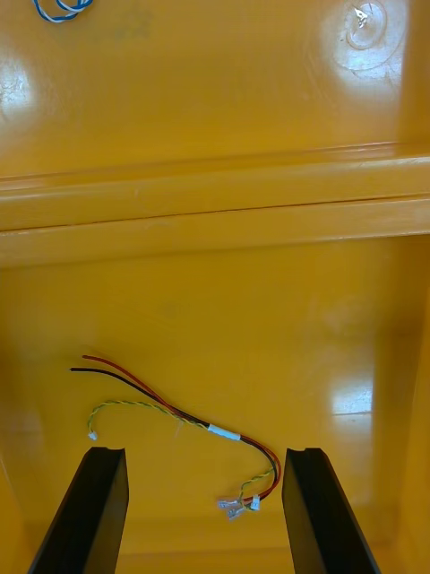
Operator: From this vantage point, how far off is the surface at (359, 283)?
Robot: 8.5 in.
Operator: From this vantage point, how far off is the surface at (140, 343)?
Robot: 9.0 in.
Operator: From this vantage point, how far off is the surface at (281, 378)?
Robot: 9.4 in.
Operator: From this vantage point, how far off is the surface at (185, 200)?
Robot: 5.4 in.
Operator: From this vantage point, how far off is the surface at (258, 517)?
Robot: 11.1 in.
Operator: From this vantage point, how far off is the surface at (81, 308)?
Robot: 8.7 in.
